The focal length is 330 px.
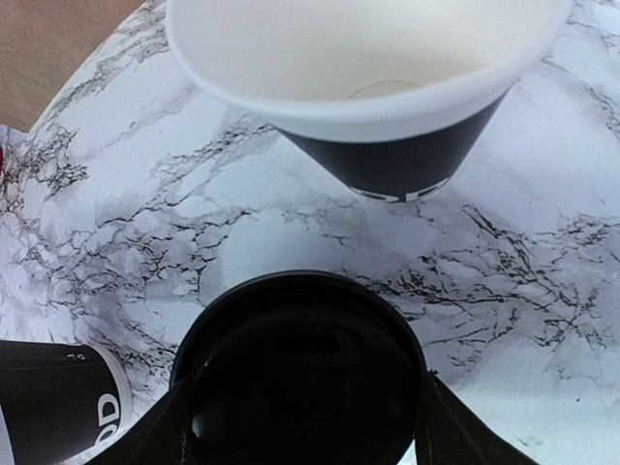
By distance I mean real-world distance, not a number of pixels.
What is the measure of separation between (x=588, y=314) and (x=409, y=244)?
95 mm

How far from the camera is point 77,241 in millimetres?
214

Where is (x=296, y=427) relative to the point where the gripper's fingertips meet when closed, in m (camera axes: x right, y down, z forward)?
(-0.003, 0.005, -0.009)

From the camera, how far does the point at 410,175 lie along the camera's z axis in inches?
3.48

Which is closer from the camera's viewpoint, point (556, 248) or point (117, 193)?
point (556, 248)

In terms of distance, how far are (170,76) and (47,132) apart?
0.171 meters

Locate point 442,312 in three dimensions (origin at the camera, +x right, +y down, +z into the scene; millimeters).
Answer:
(61, 36, 133)

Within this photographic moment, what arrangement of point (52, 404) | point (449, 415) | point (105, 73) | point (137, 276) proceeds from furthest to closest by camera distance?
point (105, 73)
point (137, 276)
point (52, 404)
point (449, 415)

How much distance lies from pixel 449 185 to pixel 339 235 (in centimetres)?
5.6

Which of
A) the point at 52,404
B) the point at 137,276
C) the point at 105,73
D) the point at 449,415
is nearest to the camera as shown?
the point at 449,415

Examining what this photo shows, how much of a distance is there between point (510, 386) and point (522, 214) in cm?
7.7

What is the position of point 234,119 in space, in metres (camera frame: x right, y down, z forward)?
(-0.039, -0.063, 0.183)

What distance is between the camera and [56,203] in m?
0.232

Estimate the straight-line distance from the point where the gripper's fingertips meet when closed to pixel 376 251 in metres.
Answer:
0.075

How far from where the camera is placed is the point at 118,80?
0.756 feet

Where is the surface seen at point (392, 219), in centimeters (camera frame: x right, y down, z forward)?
(4.1, -0.5, 14.7)

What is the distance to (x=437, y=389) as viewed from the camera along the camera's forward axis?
82mm

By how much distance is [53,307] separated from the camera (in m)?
0.215

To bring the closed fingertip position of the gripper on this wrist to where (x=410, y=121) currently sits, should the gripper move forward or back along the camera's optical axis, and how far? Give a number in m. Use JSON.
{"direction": "back", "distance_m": 0.047}

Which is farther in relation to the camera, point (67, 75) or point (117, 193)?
point (67, 75)

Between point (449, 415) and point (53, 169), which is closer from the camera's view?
point (449, 415)

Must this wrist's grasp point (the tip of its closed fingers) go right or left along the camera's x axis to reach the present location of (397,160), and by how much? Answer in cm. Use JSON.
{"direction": "right", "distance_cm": 2.0}

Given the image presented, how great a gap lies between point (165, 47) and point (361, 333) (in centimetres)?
24.6

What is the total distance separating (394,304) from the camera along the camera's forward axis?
14.0cm

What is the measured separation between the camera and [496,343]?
0.403 ft

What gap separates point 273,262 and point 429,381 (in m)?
0.095

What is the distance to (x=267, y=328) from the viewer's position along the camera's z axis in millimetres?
88
